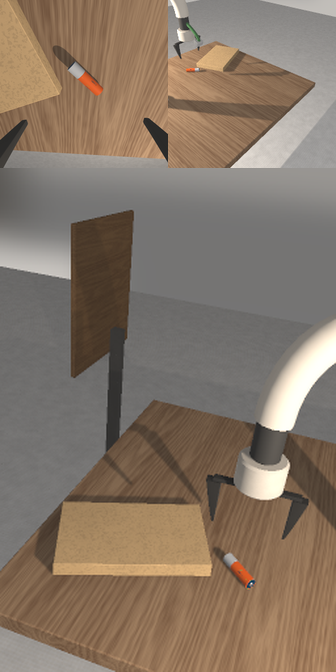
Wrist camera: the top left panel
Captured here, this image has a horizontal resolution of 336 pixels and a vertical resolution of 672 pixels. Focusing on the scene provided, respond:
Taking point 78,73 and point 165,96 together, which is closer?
point 78,73

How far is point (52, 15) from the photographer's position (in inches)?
5.82

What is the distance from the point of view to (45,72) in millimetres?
159

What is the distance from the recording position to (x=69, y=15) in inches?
5.81

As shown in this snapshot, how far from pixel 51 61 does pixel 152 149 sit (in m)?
0.312

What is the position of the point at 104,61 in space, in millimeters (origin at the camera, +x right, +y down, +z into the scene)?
(32, -35, 175)

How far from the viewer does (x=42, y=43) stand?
0.164m

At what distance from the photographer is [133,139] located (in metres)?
0.255

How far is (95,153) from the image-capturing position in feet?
0.920

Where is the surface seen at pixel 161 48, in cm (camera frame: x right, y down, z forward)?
(11.5, -5.2, 16.4)

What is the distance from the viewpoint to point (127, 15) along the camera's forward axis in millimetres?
146

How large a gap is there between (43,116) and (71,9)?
0.651ft

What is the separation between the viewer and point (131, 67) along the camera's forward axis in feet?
0.582

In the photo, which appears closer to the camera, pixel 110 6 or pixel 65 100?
pixel 110 6

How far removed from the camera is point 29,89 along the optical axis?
173mm

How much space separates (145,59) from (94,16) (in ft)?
0.329

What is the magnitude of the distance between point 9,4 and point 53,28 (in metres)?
0.053

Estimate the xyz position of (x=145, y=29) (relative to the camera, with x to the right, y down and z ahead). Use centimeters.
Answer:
(8.5, -7.5, 15.4)

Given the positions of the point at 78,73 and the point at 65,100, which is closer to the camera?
the point at 78,73

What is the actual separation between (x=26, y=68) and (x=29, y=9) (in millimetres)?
79

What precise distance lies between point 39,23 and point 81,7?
6.2 centimetres
